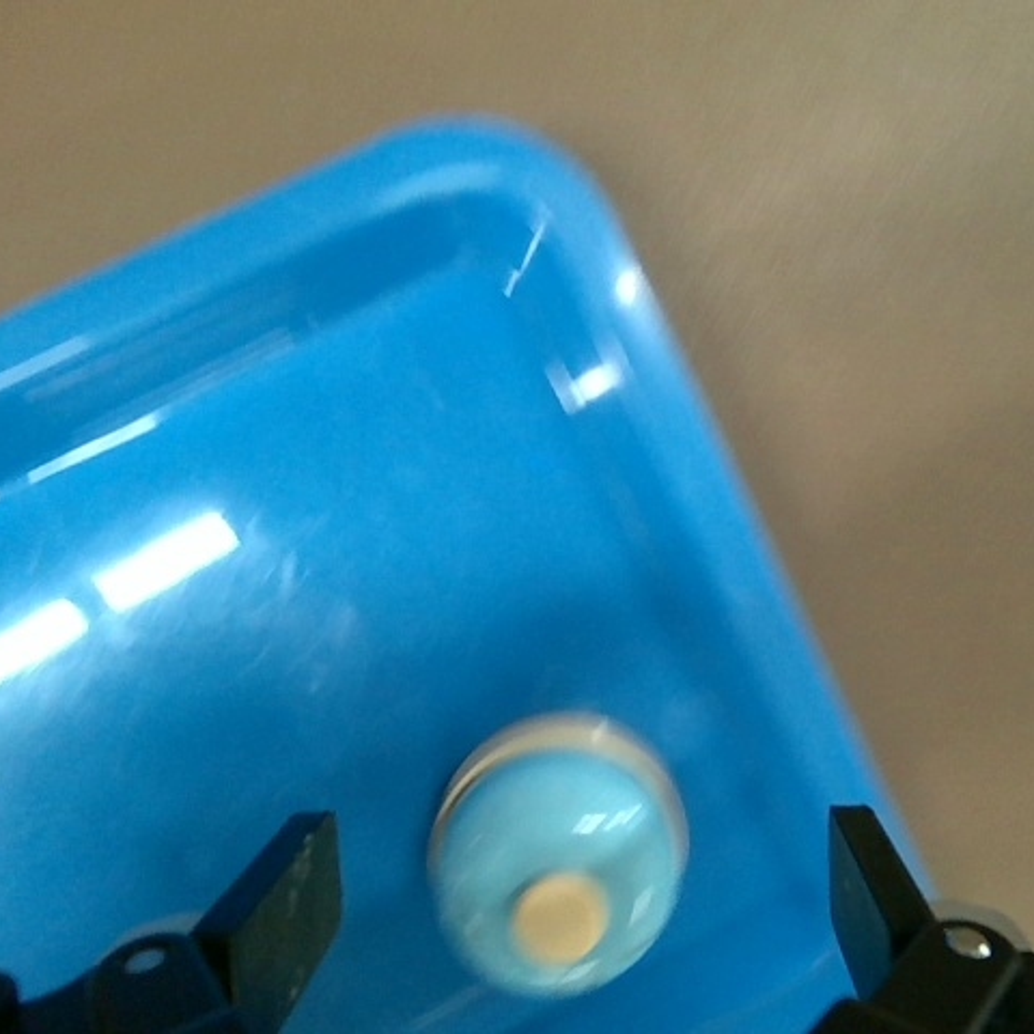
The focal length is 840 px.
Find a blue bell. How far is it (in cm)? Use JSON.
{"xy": [561, 854], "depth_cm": 18.4}
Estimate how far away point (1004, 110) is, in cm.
21.8
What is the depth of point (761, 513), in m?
0.223
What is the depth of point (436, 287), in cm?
20.6
